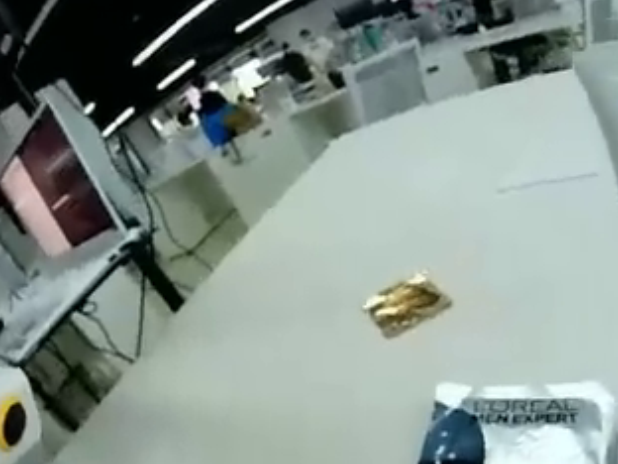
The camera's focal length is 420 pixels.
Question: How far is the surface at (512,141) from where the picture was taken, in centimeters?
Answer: 57.3 cm

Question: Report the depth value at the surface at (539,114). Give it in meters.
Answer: 0.628 m

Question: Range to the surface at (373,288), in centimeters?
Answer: 40.4 cm

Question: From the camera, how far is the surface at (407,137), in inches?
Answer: 33.1 in

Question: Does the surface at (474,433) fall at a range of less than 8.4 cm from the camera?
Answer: no

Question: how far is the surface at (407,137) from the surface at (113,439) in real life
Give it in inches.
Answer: 29.6 in

